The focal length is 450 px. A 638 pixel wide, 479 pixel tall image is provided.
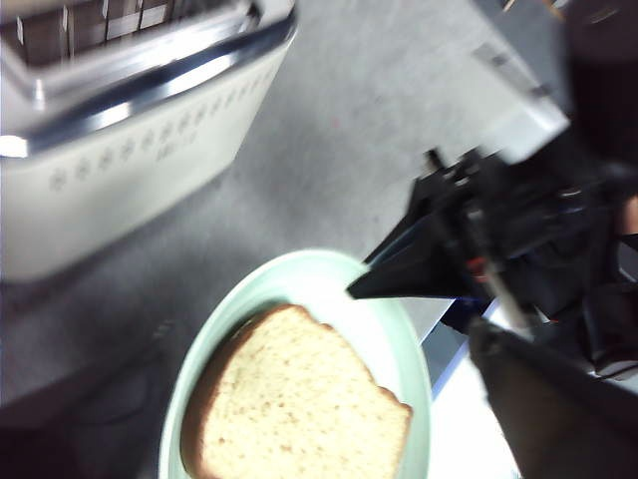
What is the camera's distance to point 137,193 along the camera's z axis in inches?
12.51

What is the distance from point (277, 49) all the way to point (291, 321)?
0.20 metres

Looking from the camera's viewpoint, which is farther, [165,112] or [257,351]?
[165,112]

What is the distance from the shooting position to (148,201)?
0.34 meters

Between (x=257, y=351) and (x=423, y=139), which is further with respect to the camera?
(x=423, y=139)

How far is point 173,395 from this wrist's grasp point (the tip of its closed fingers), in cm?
5.6

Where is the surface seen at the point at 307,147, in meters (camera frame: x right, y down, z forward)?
(-0.021, -0.107, 0.520)

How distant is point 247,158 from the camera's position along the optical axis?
0.47 m

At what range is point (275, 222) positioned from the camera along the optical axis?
45.5 cm

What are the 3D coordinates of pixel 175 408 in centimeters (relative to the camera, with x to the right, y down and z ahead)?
(-5.1, 5.7, 15.5)

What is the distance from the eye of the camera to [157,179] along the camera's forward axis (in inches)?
12.71

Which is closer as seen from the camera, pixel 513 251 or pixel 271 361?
pixel 271 361

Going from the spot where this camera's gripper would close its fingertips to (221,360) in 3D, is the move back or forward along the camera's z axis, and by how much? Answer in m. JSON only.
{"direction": "forward", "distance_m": 0.048}

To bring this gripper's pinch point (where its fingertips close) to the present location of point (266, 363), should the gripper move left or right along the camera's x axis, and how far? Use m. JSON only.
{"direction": "left", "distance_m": 0.024}

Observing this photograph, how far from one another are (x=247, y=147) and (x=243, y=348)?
0.33 meters

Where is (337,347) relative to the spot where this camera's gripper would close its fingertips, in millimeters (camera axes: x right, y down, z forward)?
(5, 18, 57)

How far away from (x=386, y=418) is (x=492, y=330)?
34mm

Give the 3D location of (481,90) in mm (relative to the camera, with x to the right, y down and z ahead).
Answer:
(252, -243, 736)

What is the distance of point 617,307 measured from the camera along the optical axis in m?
0.43

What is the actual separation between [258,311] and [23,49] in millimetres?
188

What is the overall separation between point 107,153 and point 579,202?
0.786 feet

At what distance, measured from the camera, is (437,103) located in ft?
2.19

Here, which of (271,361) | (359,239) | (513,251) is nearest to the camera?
(271,361)

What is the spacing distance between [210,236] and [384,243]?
210 mm

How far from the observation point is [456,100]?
27.29 inches

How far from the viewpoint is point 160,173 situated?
0.32 meters

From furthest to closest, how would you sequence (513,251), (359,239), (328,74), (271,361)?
(328,74) > (359,239) > (513,251) > (271,361)
